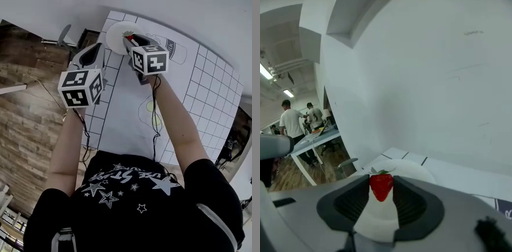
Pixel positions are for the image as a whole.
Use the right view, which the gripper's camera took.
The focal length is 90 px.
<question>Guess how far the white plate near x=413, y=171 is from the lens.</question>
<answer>156 mm</answer>
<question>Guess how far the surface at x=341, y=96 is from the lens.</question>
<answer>469 mm</answer>
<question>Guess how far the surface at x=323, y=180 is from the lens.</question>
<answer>1131 mm</answer>
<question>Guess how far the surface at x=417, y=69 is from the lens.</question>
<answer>245 mm</answer>
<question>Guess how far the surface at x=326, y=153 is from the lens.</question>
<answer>2082 mm</answer>
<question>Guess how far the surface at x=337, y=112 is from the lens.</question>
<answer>525 mm</answer>
